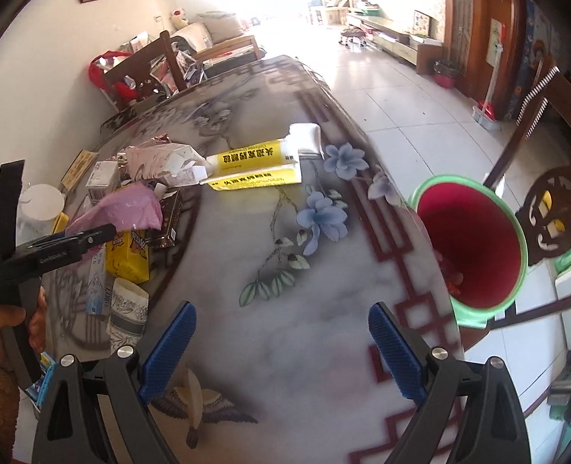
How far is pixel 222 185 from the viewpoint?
0.279 m

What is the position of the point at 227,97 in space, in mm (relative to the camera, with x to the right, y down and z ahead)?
(-126, -297, 437)

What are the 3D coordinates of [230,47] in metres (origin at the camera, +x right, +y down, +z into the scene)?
(-0.464, -1.616, 1.497)

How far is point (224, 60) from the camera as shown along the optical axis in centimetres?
163.1

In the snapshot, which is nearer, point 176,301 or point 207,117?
point 176,301

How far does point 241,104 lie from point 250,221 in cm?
28.3

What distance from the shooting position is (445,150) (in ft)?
3.817

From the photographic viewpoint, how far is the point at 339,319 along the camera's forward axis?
0.192 meters

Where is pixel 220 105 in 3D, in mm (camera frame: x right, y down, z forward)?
(-135, -267, 424)

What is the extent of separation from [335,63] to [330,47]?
0.676 metres

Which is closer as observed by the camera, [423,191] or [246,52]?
[423,191]

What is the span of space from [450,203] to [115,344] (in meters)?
0.557

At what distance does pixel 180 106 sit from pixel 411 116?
1568 mm

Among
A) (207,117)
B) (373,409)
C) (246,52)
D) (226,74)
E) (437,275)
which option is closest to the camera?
(373,409)

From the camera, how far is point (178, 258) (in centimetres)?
26.1

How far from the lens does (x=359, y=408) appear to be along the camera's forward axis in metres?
0.149

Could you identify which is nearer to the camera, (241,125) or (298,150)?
(298,150)

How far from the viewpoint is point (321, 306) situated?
0.202m

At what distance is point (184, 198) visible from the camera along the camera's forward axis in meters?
0.308

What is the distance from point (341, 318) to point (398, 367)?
0.122m

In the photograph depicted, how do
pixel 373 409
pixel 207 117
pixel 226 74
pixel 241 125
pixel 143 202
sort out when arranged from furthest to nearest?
pixel 226 74 > pixel 207 117 > pixel 241 125 > pixel 143 202 > pixel 373 409

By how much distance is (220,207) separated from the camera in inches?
11.15

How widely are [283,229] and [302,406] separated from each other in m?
0.178
